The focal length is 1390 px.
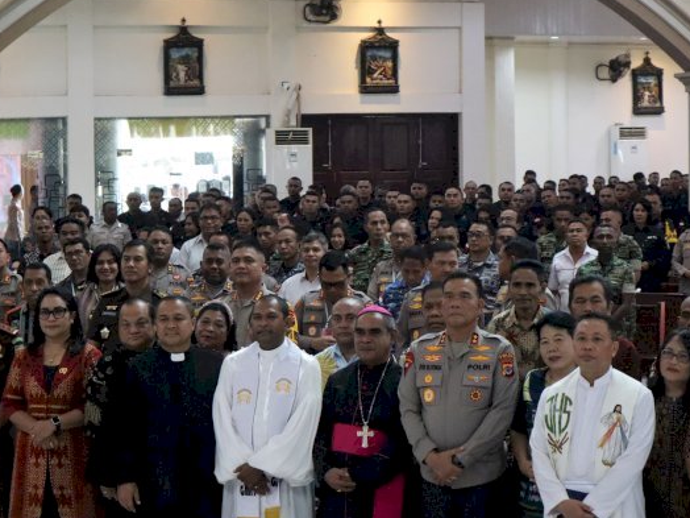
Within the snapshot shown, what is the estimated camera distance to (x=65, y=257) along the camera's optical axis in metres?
9.50

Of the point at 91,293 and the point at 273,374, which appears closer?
the point at 273,374

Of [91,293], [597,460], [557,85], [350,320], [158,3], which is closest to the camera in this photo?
[597,460]

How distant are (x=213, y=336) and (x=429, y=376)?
1.25 metres

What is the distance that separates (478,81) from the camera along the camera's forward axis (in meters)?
20.5

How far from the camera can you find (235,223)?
13.4 meters

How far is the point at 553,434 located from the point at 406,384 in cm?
79

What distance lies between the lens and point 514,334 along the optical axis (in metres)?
7.04

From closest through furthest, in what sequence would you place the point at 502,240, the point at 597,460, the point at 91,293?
the point at 597,460, the point at 91,293, the point at 502,240

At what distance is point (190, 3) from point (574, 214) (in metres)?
8.02

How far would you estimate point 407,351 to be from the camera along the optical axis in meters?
6.44

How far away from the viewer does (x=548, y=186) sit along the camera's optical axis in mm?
17368

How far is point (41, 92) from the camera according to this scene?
19227 millimetres

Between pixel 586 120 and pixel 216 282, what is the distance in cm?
1672

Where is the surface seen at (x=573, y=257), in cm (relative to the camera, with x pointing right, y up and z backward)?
(175, 1, -1064)

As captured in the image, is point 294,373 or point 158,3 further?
point 158,3

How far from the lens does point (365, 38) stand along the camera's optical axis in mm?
20202

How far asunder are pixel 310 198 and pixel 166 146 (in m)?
5.97

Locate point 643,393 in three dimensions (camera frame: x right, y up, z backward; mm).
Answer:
(1232, -555, -5727)

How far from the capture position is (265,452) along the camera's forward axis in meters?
6.22

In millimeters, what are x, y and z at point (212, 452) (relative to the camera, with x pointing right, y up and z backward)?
(-611, -893, -6428)

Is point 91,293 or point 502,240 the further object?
point 502,240

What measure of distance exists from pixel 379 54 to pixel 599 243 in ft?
33.3
